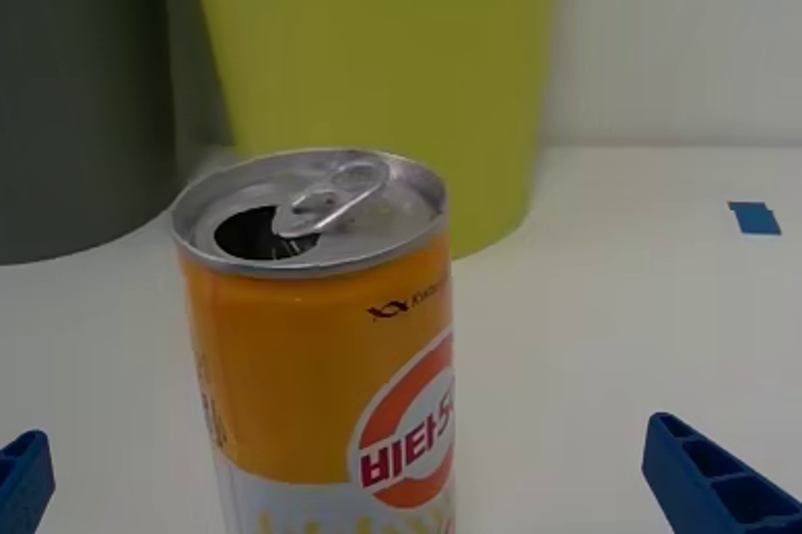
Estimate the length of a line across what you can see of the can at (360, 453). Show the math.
True span: about 4.5 cm
Endpoints: (216, 461), (451, 449)
Span in the image = sqrt((451 - 216)^2 + (461 - 449)^2) = 235 px
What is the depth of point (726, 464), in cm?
12.8
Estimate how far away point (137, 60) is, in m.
0.423
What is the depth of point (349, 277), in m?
0.127
